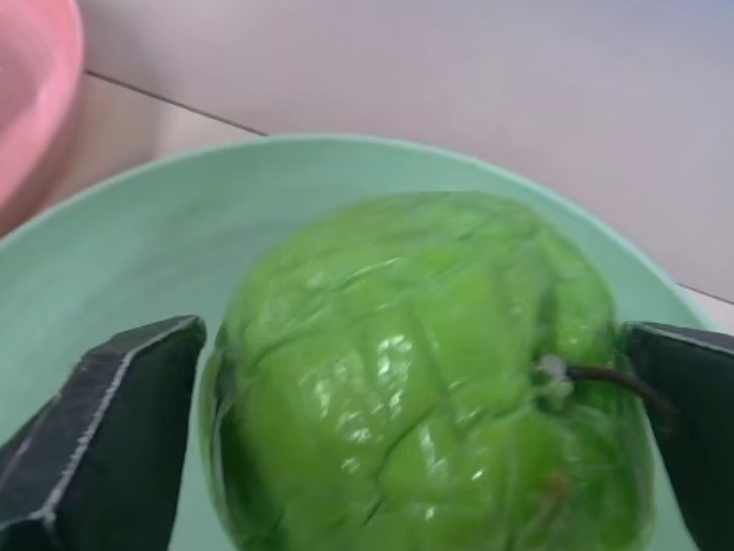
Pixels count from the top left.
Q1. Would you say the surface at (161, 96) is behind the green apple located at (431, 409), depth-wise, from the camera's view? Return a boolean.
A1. true

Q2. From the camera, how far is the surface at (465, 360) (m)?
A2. 0.079 metres

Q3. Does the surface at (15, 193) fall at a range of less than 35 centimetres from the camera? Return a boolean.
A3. true

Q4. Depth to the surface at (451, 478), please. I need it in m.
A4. 0.074 metres

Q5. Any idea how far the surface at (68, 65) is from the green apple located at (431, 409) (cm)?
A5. 17.7 centimetres

